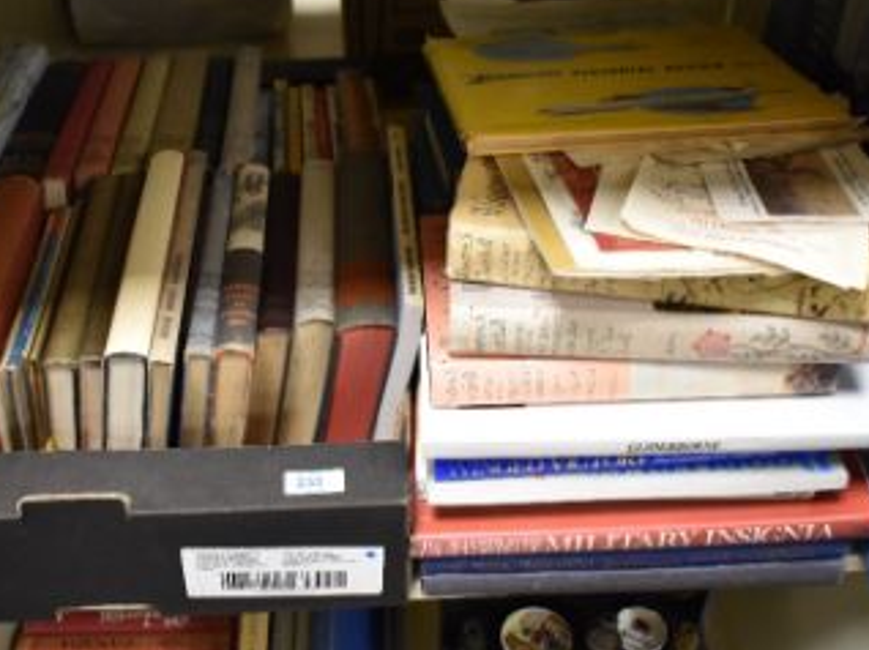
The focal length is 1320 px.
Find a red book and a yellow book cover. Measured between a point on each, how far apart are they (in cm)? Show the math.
Red book: pixel (646, 523), depth ≈ 84.6 cm
Yellow book cover: pixel (624, 91), depth ≈ 84.3 cm
Difference across the image ≈ 27.6 cm
Depth difference = 84.6 − 84.3 = 0.3 cm
Straight-line distance = √(difference across the image² + depth difference²) = √(27.6² + 0.3²) = 27.6 cm
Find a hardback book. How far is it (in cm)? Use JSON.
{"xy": [673, 421], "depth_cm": 80.4}
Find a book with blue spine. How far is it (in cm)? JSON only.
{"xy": [629, 479], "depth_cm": 83.4}
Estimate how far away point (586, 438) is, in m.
0.792
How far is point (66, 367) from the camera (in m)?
0.790
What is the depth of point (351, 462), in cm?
76.9
